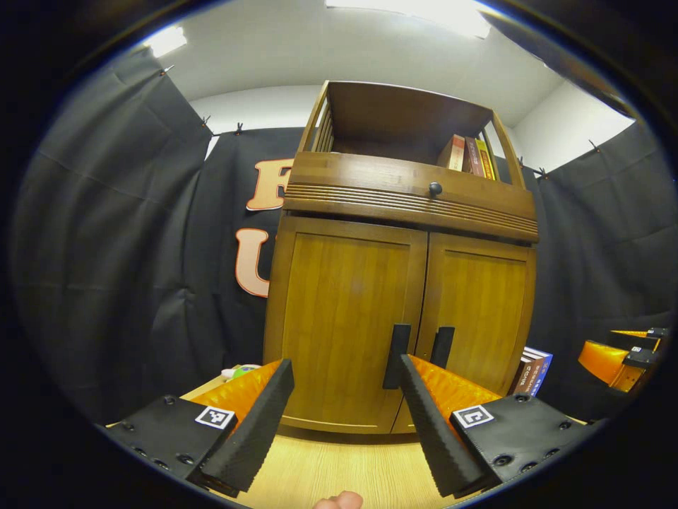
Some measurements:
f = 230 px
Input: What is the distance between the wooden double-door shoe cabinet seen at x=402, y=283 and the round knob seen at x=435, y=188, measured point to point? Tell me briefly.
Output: Looks like 0.211 metres.
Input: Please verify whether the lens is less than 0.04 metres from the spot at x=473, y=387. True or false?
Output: False
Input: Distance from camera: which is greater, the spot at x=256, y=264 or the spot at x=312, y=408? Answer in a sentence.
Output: That's the spot at x=256, y=264.
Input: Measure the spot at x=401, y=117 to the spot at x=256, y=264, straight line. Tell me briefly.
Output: Roughly 0.889 metres.
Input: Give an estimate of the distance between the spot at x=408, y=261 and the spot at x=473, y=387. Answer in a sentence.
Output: It comes to 0.326 metres.
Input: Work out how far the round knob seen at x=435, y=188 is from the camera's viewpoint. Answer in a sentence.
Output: It's roughly 0.381 metres from the lens.
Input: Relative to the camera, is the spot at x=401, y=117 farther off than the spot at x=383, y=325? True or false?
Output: True
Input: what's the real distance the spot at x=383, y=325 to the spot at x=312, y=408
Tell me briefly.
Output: Around 0.259 metres.
